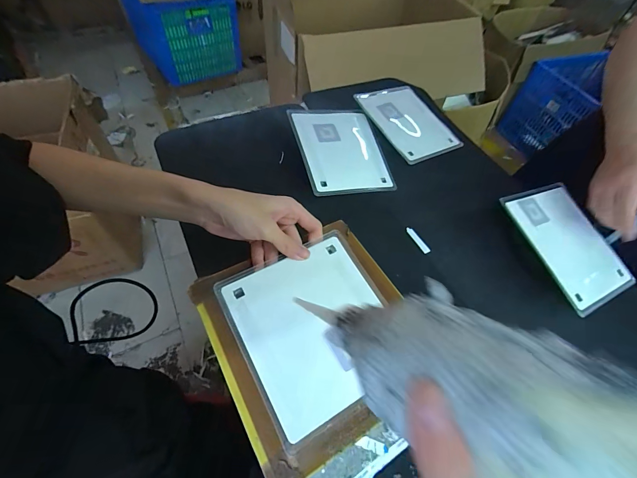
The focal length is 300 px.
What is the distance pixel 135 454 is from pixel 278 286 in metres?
0.274

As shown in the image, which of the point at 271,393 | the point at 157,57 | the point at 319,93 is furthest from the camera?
the point at 157,57

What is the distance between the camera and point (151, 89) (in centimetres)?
172.6

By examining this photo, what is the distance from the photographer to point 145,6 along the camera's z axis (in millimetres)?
1388

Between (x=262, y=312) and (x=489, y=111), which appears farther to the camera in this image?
(x=489, y=111)

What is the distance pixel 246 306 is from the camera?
1.027 feet

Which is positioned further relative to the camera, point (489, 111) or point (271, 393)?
point (489, 111)

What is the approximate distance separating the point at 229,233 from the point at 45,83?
1.006m

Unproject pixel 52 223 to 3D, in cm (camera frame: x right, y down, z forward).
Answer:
(-29.2, -1.7, 33.3)

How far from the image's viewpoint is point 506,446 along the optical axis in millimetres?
109

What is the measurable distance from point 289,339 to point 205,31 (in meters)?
1.790

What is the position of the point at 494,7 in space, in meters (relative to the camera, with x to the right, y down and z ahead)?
(1.177, -1.548, 2.031)

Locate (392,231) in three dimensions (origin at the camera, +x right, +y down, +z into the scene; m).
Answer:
(0.113, -0.011, 0.464)

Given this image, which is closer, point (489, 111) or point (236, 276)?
point (236, 276)

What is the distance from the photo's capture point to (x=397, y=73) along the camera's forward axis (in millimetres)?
766

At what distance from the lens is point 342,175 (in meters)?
0.479

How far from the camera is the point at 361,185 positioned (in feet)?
1.594

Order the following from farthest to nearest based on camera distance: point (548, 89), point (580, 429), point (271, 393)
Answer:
1. point (548, 89)
2. point (271, 393)
3. point (580, 429)

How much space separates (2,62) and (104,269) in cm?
99.5

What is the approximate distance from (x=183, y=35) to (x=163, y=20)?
0.359 feet

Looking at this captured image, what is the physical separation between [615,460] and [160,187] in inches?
14.05

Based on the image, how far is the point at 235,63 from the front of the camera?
70.54 inches

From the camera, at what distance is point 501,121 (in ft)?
5.374
